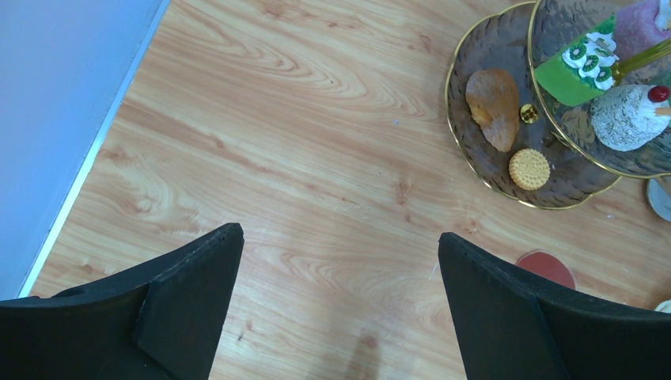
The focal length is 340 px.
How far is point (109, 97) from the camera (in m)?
0.365
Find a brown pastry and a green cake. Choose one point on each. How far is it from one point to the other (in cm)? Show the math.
Brown pastry: pixel (492, 95), depth ≈ 38.5 cm
Green cake: pixel (574, 74), depth ≈ 26.4 cm
Offset in the image plane ≈ 2.1 cm
Depth offset = 38.5 − 26.4 = 12.1 cm
Distance = √(offset in the image plane² + depth offset²) = √(2.1² + 12.1²) = 12.3 cm
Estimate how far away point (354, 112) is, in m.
0.393
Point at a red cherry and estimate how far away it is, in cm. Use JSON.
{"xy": [655, 98], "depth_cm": 26.6}
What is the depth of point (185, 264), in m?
0.096
